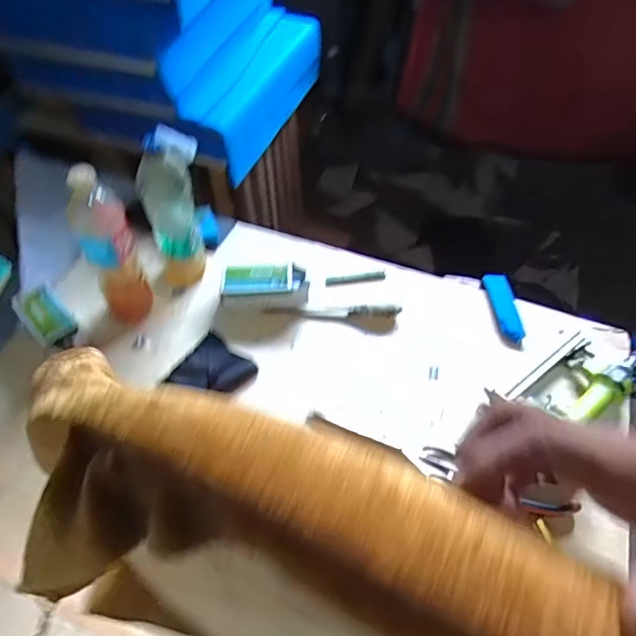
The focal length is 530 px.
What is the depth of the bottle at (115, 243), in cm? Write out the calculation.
Opposite edges: (80, 163), (133, 326)
True span ≈ 25.8 cm
Span in the image = √((133 - 80)² + (326 - 163)²) = 171 px
Distance = focal length × true span / span in the image = 530 × 25.8 / 171 = 80.0 cm
